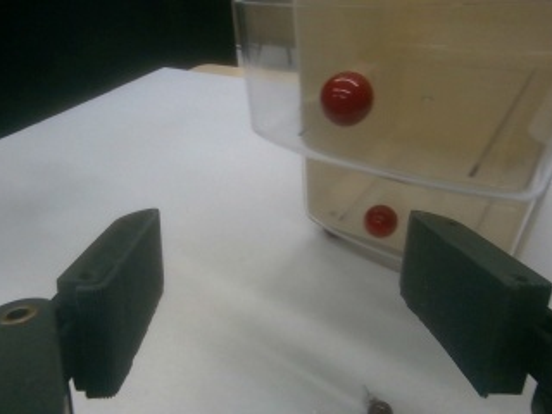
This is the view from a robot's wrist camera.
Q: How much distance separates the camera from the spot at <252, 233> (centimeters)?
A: 28.8 cm
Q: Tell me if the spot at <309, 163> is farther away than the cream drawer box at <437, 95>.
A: yes
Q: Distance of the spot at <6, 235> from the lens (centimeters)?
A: 30.8 cm
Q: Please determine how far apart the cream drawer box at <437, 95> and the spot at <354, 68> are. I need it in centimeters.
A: 2.7 cm
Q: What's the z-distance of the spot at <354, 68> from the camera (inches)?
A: 4.9 in
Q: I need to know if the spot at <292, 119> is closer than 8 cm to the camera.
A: no
